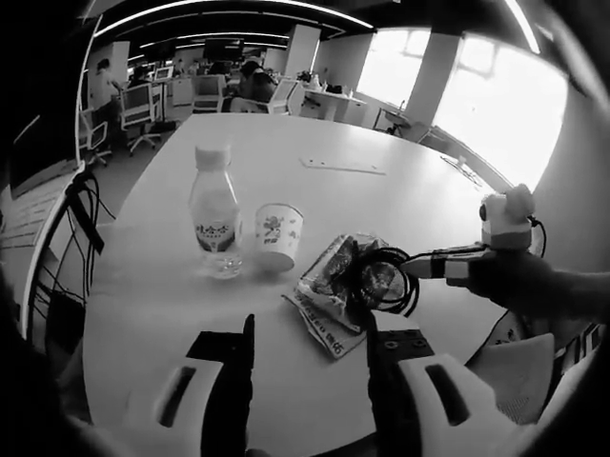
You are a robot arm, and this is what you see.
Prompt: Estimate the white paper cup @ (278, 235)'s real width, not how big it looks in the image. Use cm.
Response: Width-wise, the white paper cup @ (278, 235) comes in at 5.9 cm.

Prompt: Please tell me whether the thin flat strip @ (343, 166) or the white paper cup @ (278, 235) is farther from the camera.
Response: In terms of distance to the camera, between the thin flat strip @ (343, 166) and the white paper cup @ (278, 235) the larger belongs to the thin flat strip.

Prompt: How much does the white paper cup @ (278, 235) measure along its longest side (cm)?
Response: Along its longest axis, the white paper cup @ (278, 235) measures 9.6 cm.

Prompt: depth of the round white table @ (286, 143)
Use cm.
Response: Seen from the camera, the round white table @ (286, 143) lies at a depth of 62.7 cm.

